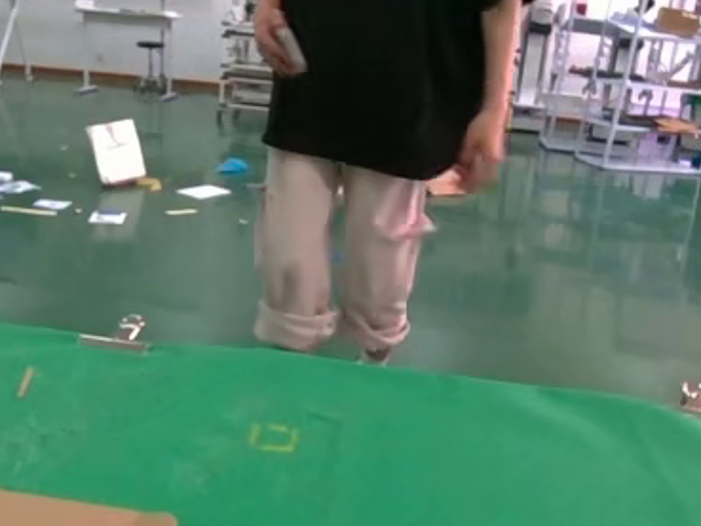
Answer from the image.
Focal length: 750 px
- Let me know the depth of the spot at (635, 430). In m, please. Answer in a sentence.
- The depth is 0.70 meters.
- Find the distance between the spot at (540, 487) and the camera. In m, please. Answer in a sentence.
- That's 0.60 meters.
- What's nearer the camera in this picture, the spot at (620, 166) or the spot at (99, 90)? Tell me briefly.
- The spot at (620, 166), I think.
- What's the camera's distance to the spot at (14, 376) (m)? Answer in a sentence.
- I'd say 0.69 meters.
